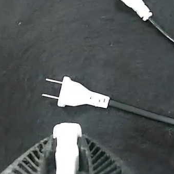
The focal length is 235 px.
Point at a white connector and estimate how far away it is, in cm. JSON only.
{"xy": [66, 159], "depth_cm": 11.6}
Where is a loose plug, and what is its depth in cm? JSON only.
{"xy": [80, 98], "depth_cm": 18.3}
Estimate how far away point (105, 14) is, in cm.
20.4
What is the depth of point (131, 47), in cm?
19.4
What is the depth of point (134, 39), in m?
0.195
